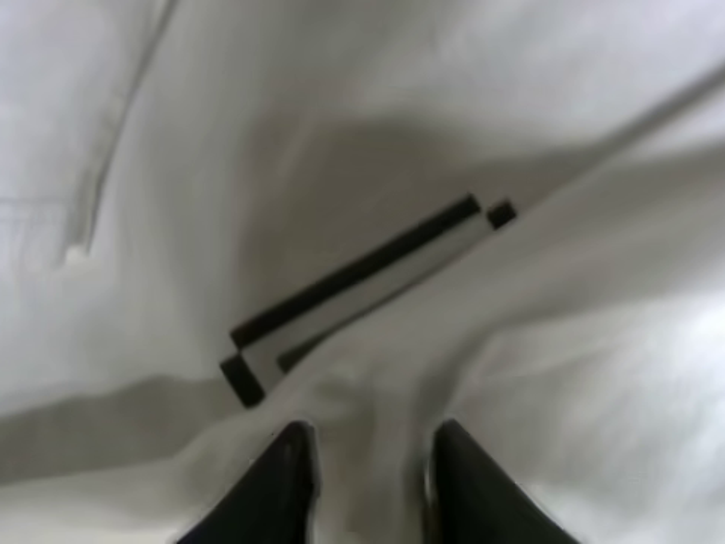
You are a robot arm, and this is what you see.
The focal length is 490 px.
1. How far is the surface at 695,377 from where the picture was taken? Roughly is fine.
The surface at 695,377 sits 0.10 meters from the camera.
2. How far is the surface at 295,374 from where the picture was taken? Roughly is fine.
The surface at 295,374 sits 0.12 meters from the camera.
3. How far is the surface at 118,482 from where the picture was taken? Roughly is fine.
The surface at 118,482 sits 0.14 meters from the camera.
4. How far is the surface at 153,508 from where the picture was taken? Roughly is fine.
The surface at 153,508 sits 0.13 meters from the camera.
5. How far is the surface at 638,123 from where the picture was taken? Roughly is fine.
The surface at 638,123 sits 0.10 meters from the camera.
